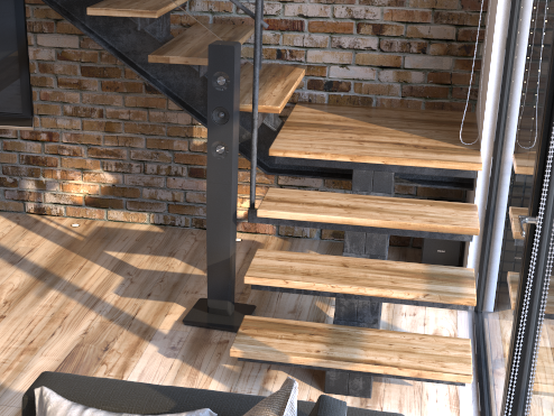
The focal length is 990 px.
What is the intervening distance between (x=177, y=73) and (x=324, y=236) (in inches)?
48.7

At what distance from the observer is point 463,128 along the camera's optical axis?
4662 mm

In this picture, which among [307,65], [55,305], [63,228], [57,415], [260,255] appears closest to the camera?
[57,415]

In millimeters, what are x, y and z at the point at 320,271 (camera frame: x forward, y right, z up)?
(3943, 169, -254)

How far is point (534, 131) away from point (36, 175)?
3223mm

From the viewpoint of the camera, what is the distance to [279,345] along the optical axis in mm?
3728

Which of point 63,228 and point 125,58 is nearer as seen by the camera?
point 125,58

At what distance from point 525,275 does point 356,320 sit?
127 centimetres

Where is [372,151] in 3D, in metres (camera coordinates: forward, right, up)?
(4.24, 0.40, 0.24)

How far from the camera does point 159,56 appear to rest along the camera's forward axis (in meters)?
4.18

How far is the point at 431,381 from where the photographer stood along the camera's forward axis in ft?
12.1

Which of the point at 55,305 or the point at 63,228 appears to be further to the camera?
the point at 63,228

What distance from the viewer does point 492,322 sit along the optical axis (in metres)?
3.73

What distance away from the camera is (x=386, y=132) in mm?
4547

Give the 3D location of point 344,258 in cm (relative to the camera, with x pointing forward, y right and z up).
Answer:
(409, 28, -21)

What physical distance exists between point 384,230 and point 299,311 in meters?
0.62

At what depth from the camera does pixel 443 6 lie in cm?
482

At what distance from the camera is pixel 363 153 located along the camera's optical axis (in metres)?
4.22

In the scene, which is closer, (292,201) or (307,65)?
(292,201)

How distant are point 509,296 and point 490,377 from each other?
505 mm

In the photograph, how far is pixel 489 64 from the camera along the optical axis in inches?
168

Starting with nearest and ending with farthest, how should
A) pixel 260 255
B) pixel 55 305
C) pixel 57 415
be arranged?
pixel 57 415 → pixel 260 255 → pixel 55 305

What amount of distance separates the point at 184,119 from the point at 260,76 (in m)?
0.64
